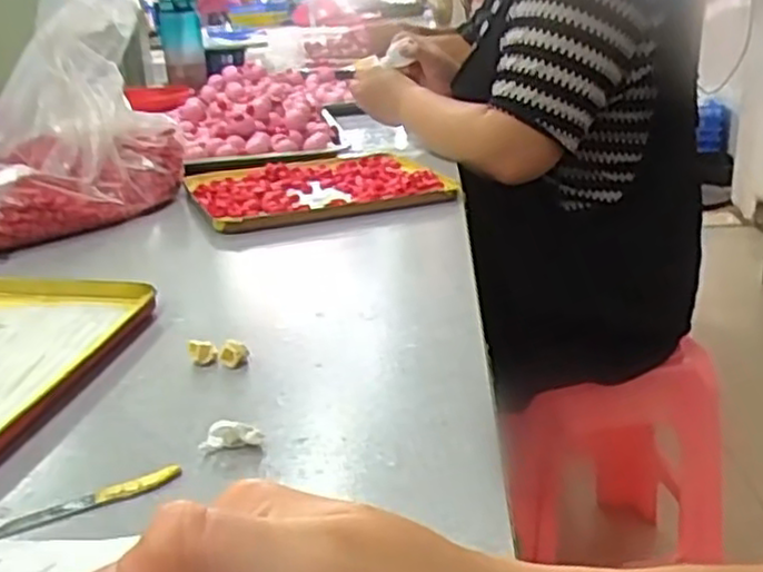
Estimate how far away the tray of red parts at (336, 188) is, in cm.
85.2
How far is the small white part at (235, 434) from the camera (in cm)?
37.1
